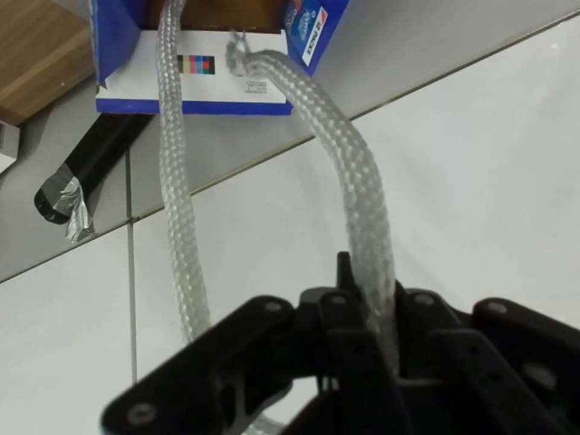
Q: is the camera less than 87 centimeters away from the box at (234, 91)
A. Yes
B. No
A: A
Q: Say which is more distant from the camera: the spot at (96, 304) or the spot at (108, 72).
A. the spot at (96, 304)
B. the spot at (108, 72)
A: A
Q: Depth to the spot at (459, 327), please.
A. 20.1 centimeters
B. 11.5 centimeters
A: B
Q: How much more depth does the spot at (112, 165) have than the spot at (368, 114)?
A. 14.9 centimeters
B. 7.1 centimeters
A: A
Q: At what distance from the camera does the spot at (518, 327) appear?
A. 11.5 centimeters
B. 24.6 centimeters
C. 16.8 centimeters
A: A
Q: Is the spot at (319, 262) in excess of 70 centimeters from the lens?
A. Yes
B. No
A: B
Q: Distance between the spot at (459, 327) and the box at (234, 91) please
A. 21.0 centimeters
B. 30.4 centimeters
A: B
